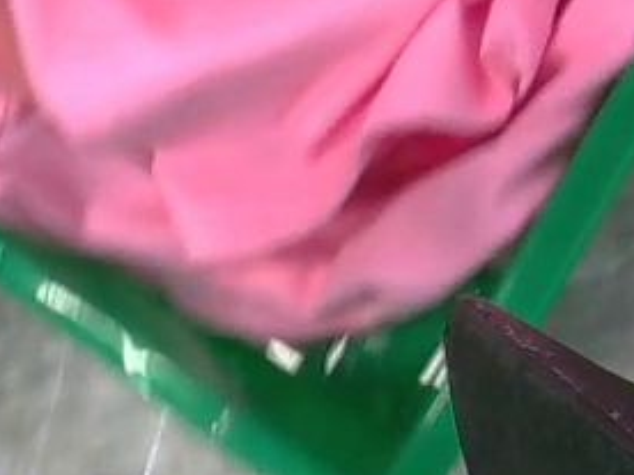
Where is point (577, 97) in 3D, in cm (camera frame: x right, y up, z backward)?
(5.7, 3.1, -20.4)

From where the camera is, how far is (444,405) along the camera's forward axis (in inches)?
7.90

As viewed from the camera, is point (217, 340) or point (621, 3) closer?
point (621, 3)

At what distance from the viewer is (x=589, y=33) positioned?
0.672 ft

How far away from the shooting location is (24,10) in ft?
0.70

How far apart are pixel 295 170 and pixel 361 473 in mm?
79

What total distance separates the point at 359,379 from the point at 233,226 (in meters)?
0.06

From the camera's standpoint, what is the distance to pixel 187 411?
0.22m

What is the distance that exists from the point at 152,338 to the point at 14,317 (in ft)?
0.31

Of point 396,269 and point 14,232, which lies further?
point 14,232

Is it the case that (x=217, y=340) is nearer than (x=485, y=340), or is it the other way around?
(x=485, y=340)

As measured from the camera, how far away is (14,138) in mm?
241

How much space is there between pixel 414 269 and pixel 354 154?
0.101 feet

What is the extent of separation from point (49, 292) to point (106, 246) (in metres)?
0.03

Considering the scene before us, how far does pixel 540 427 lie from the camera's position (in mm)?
111

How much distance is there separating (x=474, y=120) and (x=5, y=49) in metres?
0.13

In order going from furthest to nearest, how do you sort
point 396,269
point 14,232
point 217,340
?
1. point 217,340
2. point 14,232
3. point 396,269

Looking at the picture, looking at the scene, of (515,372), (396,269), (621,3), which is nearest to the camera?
(515,372)

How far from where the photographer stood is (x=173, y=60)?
8.08 inches

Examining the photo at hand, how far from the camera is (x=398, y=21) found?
0.21m

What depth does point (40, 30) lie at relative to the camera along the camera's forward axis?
0.692ft

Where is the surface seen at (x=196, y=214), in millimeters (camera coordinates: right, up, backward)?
(-33, 6, -247)

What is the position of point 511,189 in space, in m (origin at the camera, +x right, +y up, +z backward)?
(0.042, 0.011, -0.206)
